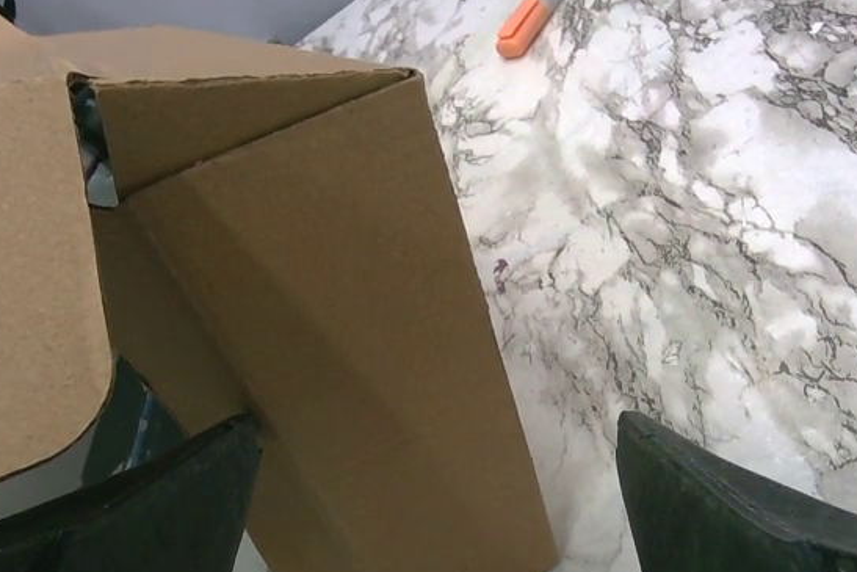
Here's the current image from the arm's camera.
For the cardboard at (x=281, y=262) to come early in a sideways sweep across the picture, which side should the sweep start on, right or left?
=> left
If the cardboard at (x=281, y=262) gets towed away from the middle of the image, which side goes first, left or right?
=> left
